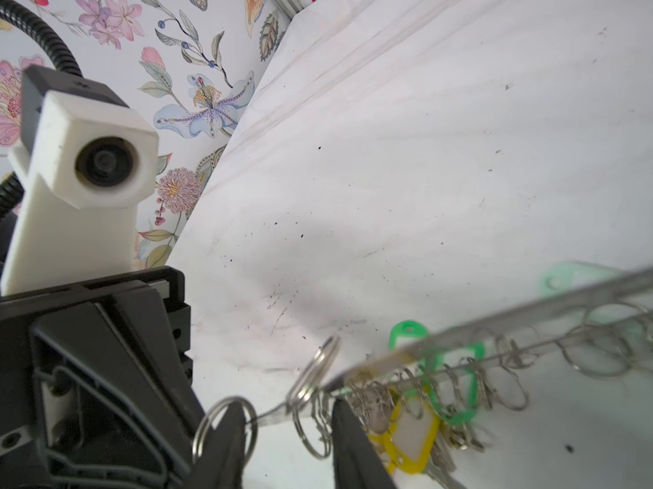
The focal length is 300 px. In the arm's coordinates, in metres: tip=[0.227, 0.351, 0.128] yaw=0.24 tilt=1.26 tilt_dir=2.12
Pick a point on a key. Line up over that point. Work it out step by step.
Key: pixel (433, 471)
Where the gripper would land: (428, 450)
Gap right in the picture ≈ 0.000 m
Gap up in the picture ≈ -0.008 m
Picture right, in the arm's axes = (cos(yaw), sin(yaw)) = (cos(0.24), sin(0.24)) = (0.971, 0.238)
Picture up, in the arm's axes = (-sin(yaw), cos(yaw)) = (-0.238, 0.971)
Move = gap right * picture right + gap up * picture up = 0.000 * (0.971, 0.238) + (-0.008) * (-0.238, 0.971) = (0.002, -0.008) m
Goal = tip + move = (0.227, 0.351) + (0.002, -0.008) = (0.229, 0.343) m
Distance to move = sqrt(0.002^2 + (-0.008)^2) = 0.008 m
Lined up before moving (within 0.02 m)? 0.008 < 0.02, so yes
